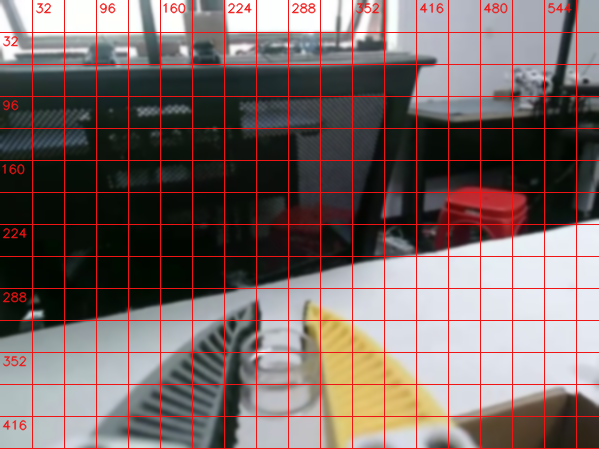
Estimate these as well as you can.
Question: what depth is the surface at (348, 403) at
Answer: About 8.7 cm

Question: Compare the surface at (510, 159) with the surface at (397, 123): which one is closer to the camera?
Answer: The surface at (397, 123)

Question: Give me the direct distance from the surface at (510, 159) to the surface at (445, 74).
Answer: About 50.8 cm

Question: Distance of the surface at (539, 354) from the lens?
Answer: About 27.9 cm

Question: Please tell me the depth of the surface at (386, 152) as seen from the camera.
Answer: About 48.0 cm

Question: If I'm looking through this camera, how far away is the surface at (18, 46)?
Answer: About 165.0 cm

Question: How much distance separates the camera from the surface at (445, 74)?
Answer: About 205.6 cm

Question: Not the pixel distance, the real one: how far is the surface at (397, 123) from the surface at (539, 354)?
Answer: About 27.3 cm

